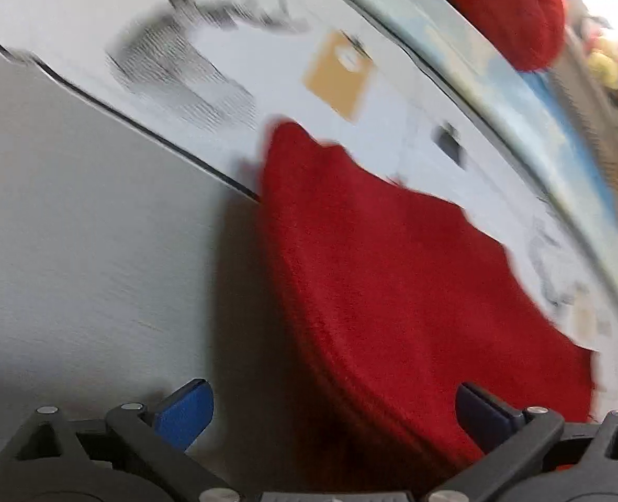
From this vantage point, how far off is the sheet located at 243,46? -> It's roughly 31.2cm from the lens.
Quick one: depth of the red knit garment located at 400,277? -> 27.9cm or so.
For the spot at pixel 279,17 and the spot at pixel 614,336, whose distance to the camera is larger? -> The spot at pixel 614,336 is the more distant one.
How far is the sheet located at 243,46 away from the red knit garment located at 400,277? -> approx 24.0cm
